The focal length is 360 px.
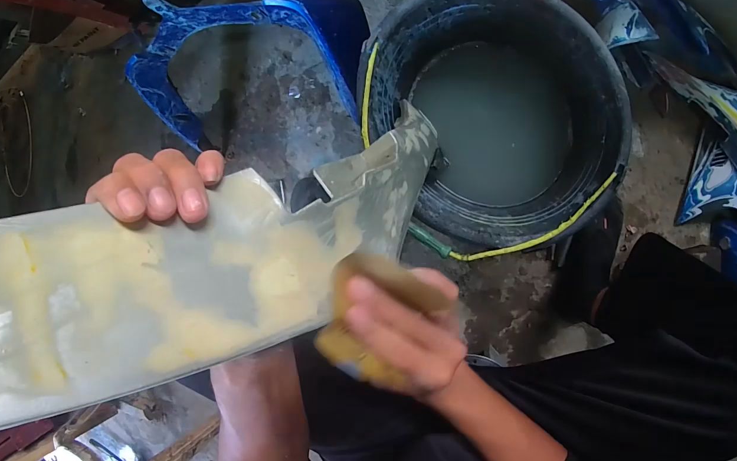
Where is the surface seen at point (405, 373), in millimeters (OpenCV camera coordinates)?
(26, 91, 222)

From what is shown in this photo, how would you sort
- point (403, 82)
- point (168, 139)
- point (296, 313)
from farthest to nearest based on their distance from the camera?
point (168, 139) → point (403, 82) → point (296, 313)

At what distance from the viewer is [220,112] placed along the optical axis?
2.487 feet

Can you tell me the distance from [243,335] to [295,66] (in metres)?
0.670

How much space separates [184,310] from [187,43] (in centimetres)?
89.7

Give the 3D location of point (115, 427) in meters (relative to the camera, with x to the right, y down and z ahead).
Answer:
(-1.004, 0.791, 1.046)

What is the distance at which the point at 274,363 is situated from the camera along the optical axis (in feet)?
0.626

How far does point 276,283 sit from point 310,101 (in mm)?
590

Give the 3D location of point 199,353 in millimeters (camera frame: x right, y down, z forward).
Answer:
(-70, 51, 133)

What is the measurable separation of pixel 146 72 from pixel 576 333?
92.1 cm

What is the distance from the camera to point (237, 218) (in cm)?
17.4

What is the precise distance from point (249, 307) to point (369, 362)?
0.291 feet

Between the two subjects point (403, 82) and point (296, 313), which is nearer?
point (296, 313)

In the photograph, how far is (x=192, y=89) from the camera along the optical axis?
30.52 inches

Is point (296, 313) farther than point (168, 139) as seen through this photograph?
No

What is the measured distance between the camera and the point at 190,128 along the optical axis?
24.55 inches

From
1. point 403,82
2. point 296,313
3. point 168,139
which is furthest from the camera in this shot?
point 168,139

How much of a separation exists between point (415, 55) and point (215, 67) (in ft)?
1.688

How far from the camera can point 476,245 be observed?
0.398 m

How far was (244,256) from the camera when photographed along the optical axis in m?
0.170

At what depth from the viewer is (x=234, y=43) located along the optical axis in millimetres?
720

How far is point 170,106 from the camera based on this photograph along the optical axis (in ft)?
1.877
